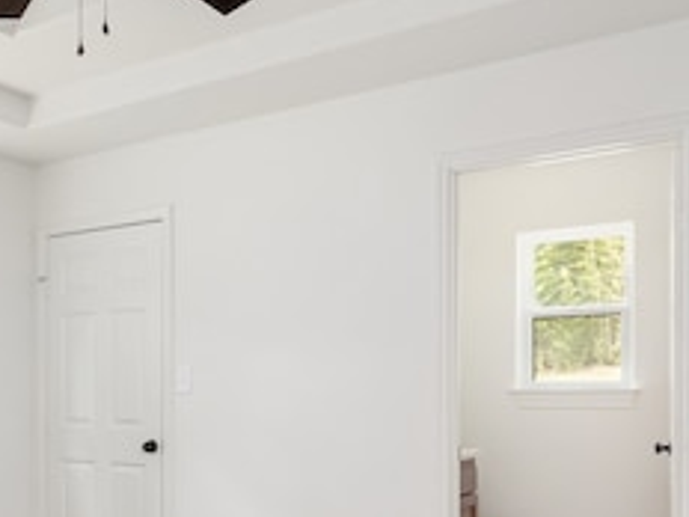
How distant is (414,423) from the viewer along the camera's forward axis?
3775 mm

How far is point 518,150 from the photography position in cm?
371

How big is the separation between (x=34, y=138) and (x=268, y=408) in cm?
181

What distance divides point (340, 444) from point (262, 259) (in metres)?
0.93

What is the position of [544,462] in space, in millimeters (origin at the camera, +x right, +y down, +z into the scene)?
(1115, 1167, 5214)

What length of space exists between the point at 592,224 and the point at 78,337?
2879mm

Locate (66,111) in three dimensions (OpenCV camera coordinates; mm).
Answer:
(-1328, -691, 4283)

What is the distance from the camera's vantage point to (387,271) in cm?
392

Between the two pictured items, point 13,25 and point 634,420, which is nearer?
point 13,25

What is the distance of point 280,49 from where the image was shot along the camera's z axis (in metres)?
3.70

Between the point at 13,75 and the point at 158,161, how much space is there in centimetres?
84

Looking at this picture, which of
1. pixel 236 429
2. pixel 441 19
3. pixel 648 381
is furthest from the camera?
pixel 648 381

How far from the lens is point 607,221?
5.23 metres

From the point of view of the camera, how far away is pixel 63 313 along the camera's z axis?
4.84 metres

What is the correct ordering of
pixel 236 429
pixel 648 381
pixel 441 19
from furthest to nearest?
pixel 648 381 → pixel 236 429 → pixel 441 19

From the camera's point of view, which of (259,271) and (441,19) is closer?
(441,19)

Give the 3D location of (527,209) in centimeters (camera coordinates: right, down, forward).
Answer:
(100, -25, 541)

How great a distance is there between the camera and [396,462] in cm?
379

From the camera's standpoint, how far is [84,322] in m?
4.77

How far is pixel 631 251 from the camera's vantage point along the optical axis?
203 inches

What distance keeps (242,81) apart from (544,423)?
2.66 metres

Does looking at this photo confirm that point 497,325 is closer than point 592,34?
No

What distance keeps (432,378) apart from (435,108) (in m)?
1.10
